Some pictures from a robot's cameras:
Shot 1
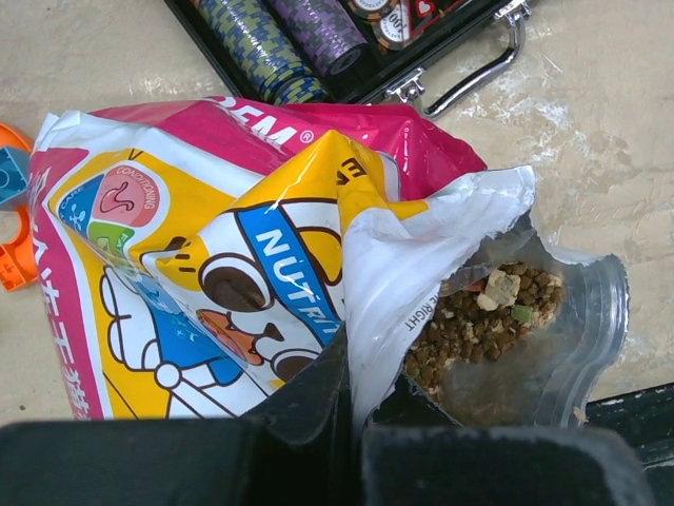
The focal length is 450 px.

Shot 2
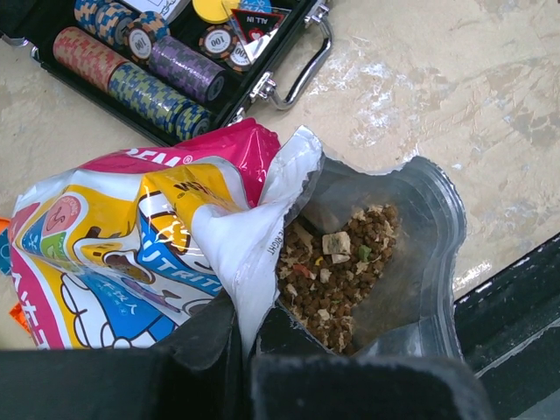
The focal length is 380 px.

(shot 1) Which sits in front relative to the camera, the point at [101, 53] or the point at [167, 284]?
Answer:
The point at [167, 284] is the nearer one.
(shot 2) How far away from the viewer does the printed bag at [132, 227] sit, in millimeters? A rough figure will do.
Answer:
It's 136 mm away.
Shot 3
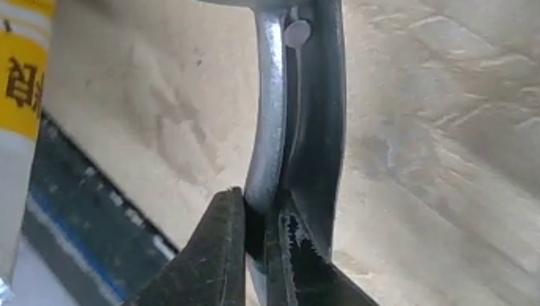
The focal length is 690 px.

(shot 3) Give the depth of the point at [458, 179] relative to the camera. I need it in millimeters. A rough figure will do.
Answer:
I'd estimate 165 mm.
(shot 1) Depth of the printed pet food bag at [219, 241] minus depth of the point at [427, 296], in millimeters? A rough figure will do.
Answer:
Approximately 40 mm.
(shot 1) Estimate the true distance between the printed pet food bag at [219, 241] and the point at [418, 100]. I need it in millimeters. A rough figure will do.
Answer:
My estimate is 247 mm.
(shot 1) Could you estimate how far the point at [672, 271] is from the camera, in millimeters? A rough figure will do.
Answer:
Around 347 mm.
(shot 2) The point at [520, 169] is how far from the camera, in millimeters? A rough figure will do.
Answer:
Depth: 385 mm.
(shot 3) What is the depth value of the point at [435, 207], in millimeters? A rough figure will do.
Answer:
Maybe 174 mm.
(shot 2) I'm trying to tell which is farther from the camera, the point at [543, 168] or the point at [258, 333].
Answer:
the point at [543, 168]
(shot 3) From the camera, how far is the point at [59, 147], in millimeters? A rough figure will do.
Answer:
Its depth is about 330 mm.
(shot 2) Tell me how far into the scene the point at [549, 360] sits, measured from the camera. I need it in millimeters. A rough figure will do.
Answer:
349 mm, roughly.
